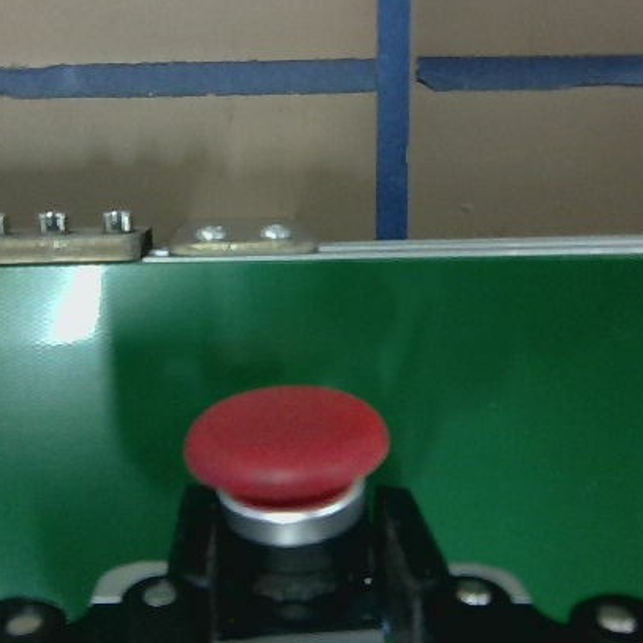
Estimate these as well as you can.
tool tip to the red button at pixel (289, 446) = 28 mm
